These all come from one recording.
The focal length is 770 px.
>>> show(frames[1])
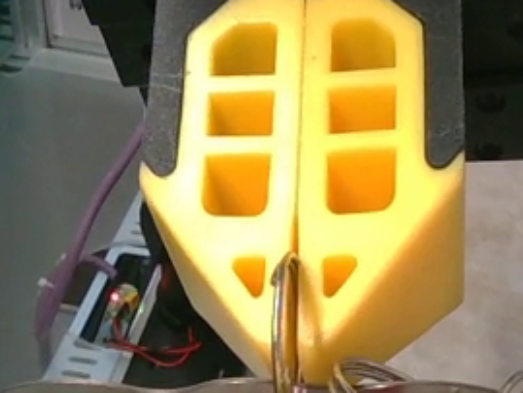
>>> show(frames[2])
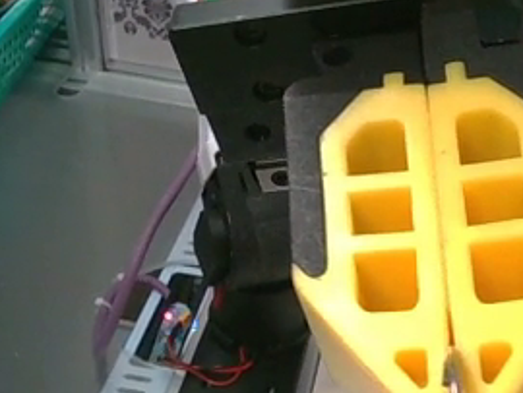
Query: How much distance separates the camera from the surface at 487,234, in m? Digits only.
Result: 0.121
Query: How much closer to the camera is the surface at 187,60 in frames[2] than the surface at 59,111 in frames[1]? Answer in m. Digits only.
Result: 0.529
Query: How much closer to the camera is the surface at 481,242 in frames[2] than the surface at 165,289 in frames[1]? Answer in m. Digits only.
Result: 0.382
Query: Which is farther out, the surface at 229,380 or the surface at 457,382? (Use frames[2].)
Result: surface at 229,380
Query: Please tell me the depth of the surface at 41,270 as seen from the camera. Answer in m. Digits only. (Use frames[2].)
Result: 0.571
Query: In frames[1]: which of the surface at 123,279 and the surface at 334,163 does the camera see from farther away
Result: surface at 123,279
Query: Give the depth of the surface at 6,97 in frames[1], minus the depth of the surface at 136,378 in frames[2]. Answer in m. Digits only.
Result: 0.200
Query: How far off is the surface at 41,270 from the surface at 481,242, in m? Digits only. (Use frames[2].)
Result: 0.492
